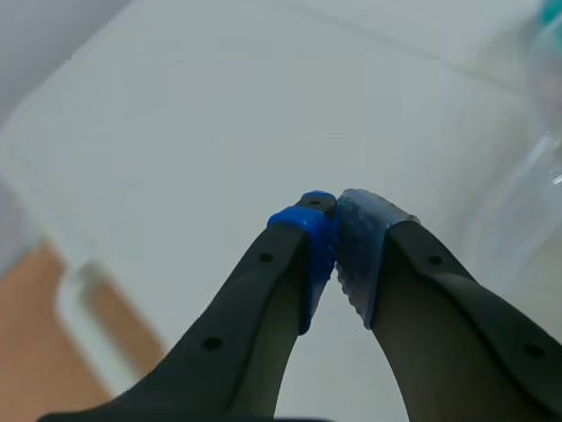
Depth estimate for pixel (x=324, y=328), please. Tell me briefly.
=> From the viewpoint of this photo, pixel (x=324, y=328) is 24.6cm away.
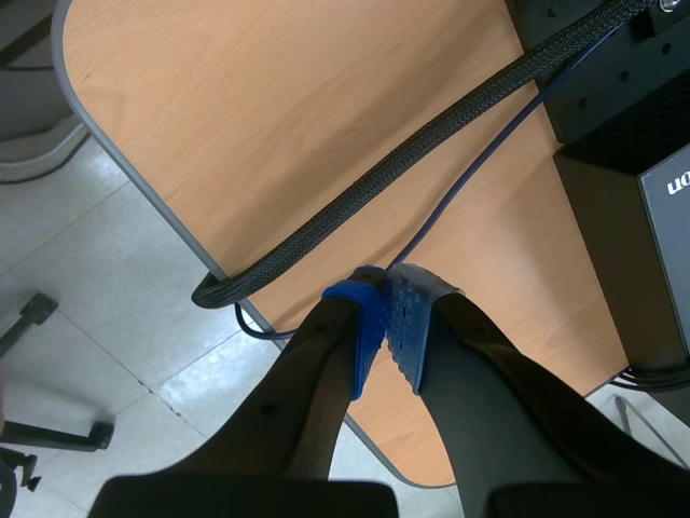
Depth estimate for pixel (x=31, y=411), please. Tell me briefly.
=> From the viewpoint of this photo, pixel (x=31, y=411) is 108.8cm away.
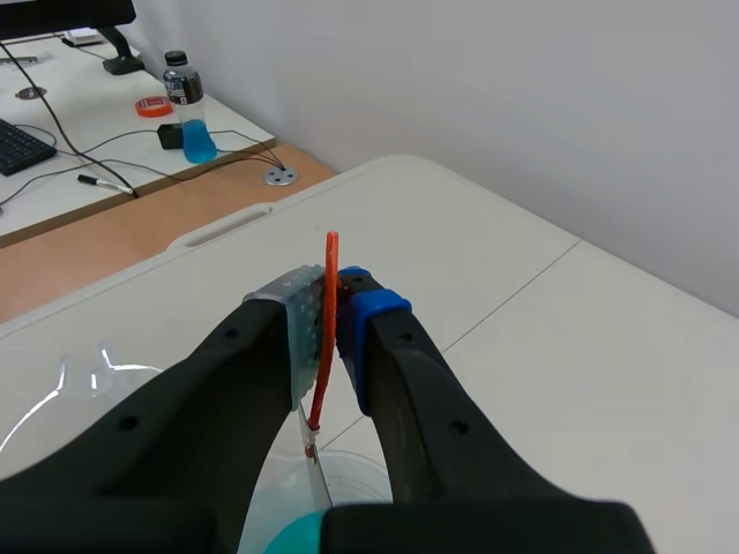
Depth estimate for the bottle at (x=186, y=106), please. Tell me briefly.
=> From the viewpoint of this photo, the bottle at (x=186, y=106) is 91.3cm away.
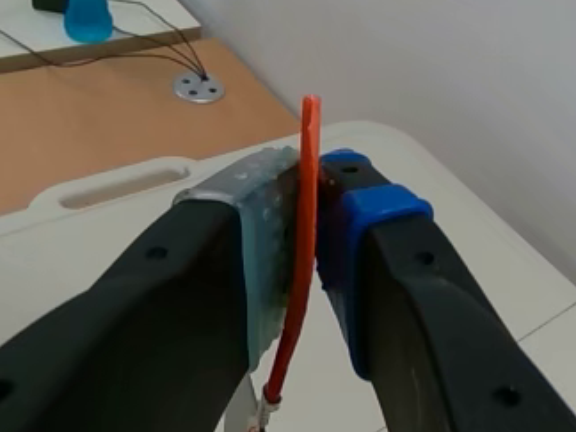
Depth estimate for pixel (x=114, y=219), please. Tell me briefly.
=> From the viewpoint of this photo, pixel (x=114, y=219) is 54.0cm away.
